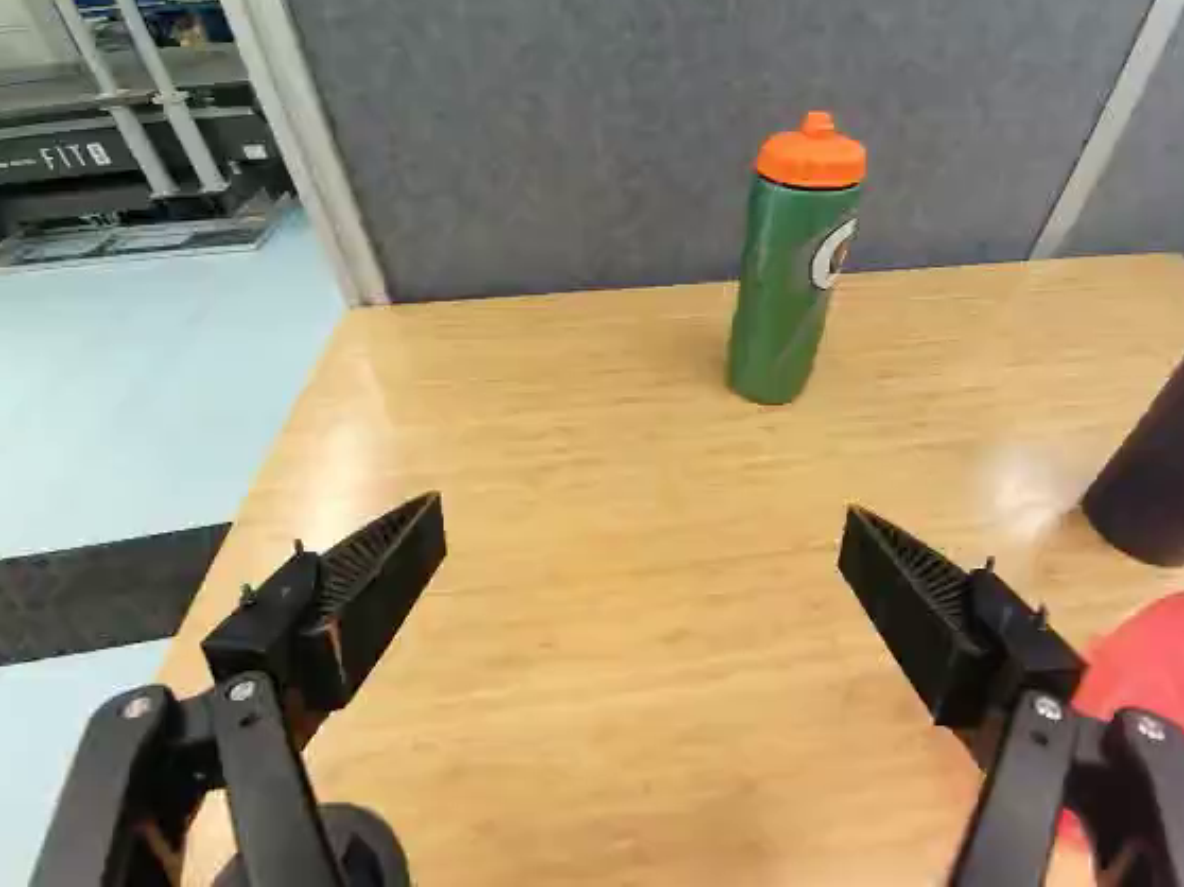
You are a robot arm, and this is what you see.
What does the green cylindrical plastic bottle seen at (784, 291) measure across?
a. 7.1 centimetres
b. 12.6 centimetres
a
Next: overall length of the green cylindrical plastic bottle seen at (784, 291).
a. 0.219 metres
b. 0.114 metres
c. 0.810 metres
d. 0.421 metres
a
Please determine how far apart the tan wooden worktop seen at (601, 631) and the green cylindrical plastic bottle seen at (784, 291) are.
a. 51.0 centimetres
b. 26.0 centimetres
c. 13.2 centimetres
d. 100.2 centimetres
b
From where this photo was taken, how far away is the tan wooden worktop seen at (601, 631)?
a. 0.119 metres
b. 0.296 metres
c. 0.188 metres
b
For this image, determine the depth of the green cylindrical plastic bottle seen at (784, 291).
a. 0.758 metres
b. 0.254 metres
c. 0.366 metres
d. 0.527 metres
c
